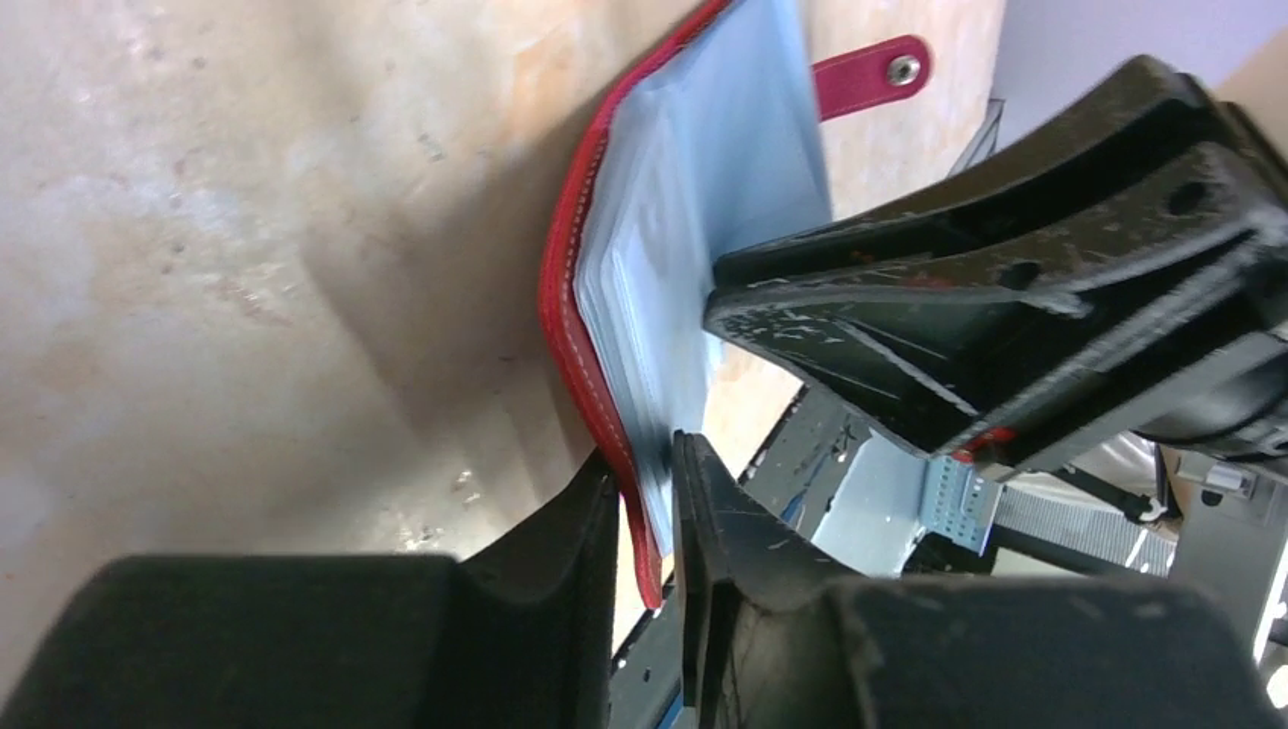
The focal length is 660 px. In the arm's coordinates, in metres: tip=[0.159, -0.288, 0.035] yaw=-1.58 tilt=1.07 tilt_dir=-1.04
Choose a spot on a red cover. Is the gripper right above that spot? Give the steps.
Red cover: pixel (851, 84)
Spot straight below the gripper: (654, 449)
Error right in the picture ≈ 0.119 m
Error up in the picture ≈ 0.077 m
Picture right, in the arm's axes = (cos(yaw), sin(yaw)) = (cos(-1.58), sin(-1.58)) = (-0.009, -1.000)
Picture up, in the arm's axes = (-sin(yaw), cos(yaw)) = (1.000, -0.009)
Move = error right × picture right + error up × picture up = 0.119 × (-0.009, -1.000) + 0.077 × (1.000, -0.009) = (0.076, -0.120) m
Goal = tip + move = (0.159, -0.288) + (0.076, -0.120) = (0.235, -0.408) m
Length of the move = √(0.076² + (-0.120)²) = 0.142 m
Lined up (within 0.02 m)? 0.142 ≥ 0.02, so no
